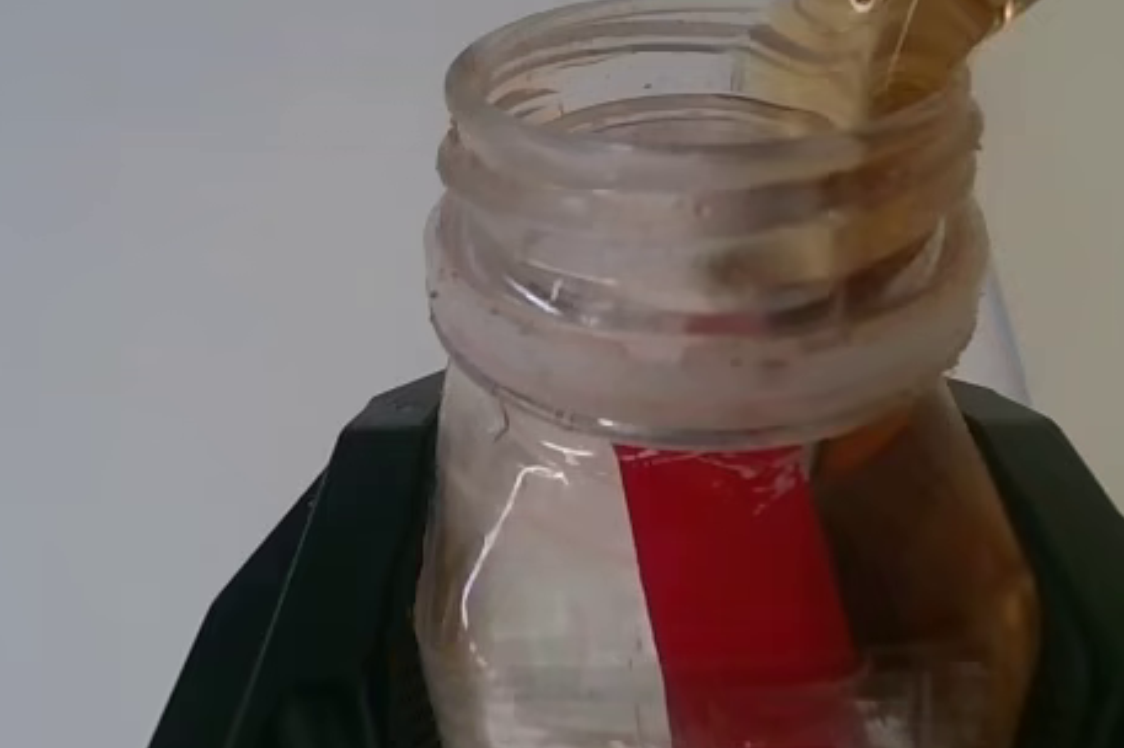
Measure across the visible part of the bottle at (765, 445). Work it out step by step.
Actual size ≈ 3.8 cm
Endpoints: (439, 445), (972, 445)
Apparent size = 972 − 439 = 533 px
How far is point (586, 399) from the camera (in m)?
0.064
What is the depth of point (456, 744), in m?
0.069
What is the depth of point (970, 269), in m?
0.073
